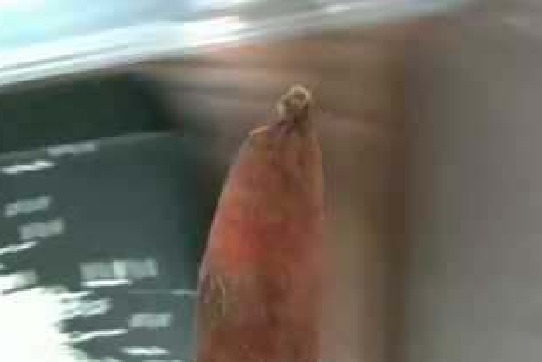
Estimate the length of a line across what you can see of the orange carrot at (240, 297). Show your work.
Physical span ≈ 1.8 cm
Endpoints: (197, 296), (316, 301)
Apparent span = √((316 - 197)² + (301 - 296)²) = 119 px
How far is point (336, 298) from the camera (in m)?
0.206
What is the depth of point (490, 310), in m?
0.196
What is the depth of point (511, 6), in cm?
21.0
